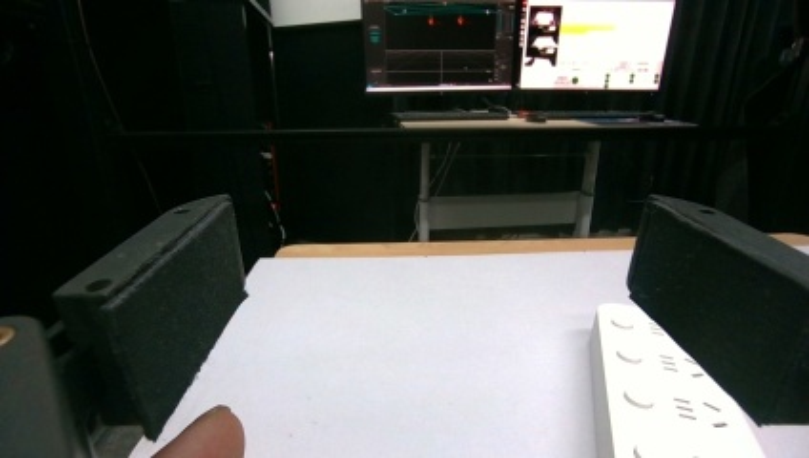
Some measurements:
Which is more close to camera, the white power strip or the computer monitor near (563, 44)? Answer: white power strip
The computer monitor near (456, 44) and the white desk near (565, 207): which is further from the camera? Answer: white desk
